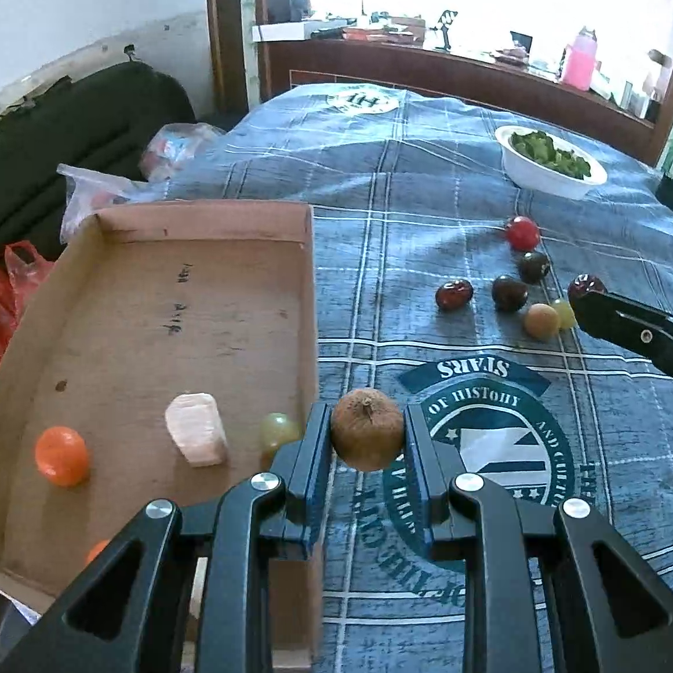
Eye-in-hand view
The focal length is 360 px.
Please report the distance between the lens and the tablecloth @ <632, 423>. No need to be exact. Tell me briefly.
Maybe 8 inches.

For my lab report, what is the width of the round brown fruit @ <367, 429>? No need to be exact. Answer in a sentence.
I'd put it at 1 inch.

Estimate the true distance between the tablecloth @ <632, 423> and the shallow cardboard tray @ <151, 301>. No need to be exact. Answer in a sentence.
I get 14 inches.

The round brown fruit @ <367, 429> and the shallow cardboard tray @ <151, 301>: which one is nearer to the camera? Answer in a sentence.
The round brown fruit is closer.

